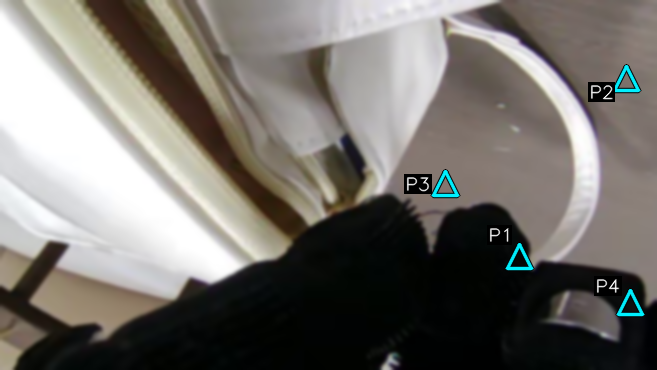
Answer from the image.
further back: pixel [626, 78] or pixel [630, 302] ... pixel [626, 78]
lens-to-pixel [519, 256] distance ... 9.8 centimeters
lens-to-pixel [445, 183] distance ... 29.3 centimeters
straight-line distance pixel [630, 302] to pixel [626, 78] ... 11.1 centimeters
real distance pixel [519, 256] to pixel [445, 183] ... 19.8 centimeters
